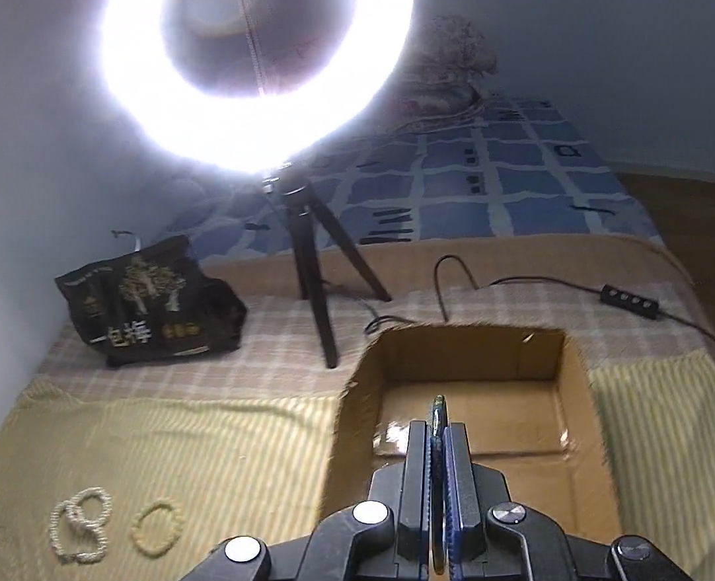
Compute the depth of the point at column 255, row 527 in camera coordinates. I need it in inches. Leave out the unit. 11.2
Let me know the depth of the point at column 245, row 193. I need it in inches. Leave out the unit. 36.5
Find the depth of the point at column 513, row 549. I need it in inches. Leave out the unit. 2.3
How far away does the point at column 390, row 215 sit from the point where this was shot in inches? Leave out the unit. 26.9
